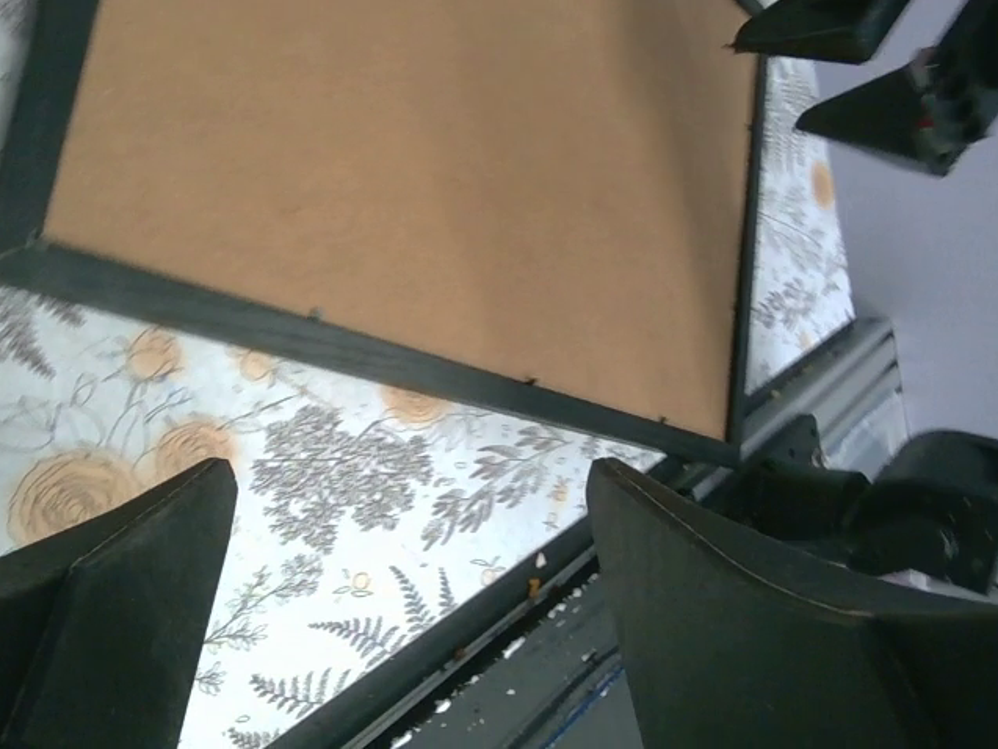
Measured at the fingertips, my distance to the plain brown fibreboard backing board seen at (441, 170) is 7.7 in.
